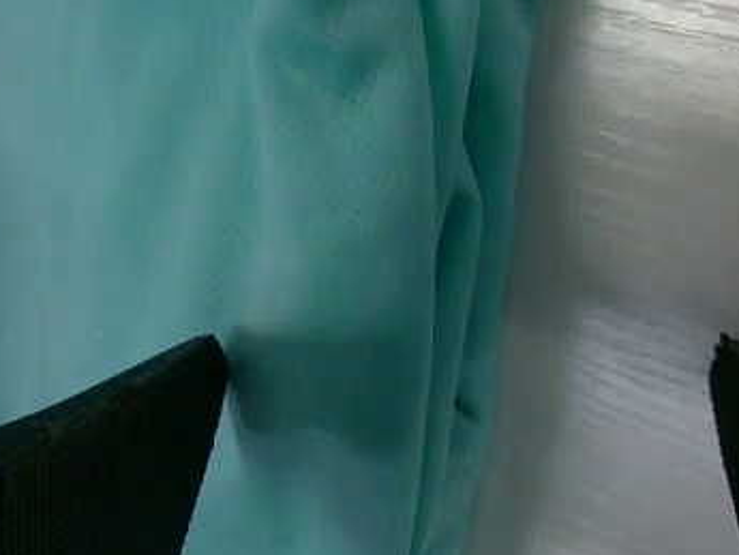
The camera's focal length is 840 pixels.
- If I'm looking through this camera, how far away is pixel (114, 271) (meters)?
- About 0.18 m
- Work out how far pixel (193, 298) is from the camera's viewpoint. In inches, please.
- About 6 in
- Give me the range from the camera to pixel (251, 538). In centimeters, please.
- About 17 cm
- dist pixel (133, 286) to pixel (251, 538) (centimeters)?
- About 6 cm
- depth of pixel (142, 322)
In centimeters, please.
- About 17 cm
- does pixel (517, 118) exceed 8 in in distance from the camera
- No
